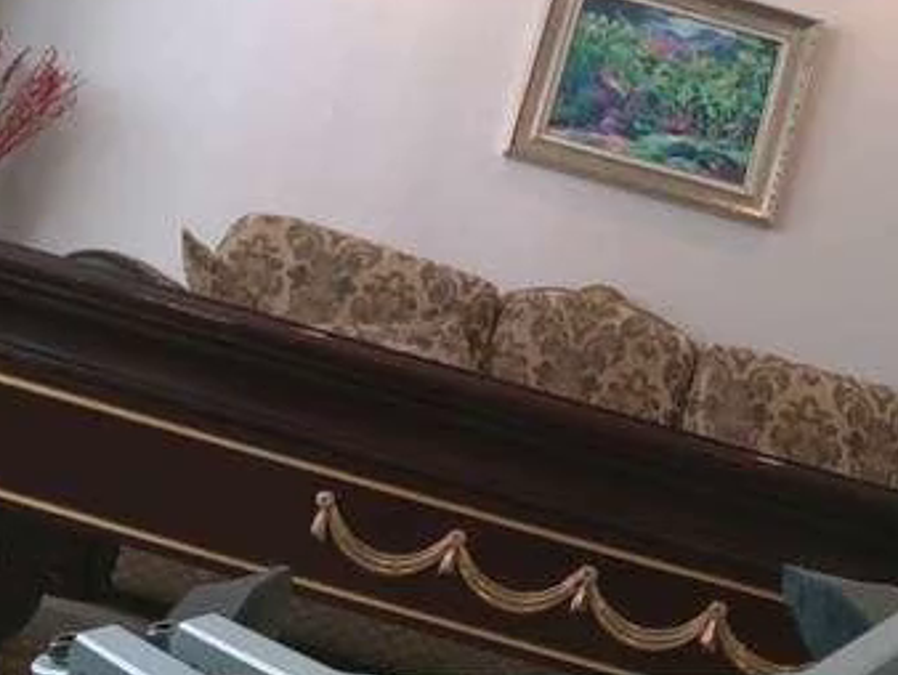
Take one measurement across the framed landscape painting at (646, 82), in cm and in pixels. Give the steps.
Physical size ≈ 78.1 cm
Opposite edges: (537, 53), (796, 123)
Size in pixels = √((796 − 537)² + (123 − 53)²) = 268 px
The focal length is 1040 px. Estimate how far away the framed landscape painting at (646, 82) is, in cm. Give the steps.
Depth = focal length × physical size / size in pixels = 1040 × 78.1 / 268 = 303.1 cm
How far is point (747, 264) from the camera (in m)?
2.969
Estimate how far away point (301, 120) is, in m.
3.033
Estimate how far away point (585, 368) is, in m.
2.637
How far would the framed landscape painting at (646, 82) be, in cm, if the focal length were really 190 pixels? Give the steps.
Depth = focal length × physical size / size in pixels = 190 × 78.1 / 268 = 55.4 cm
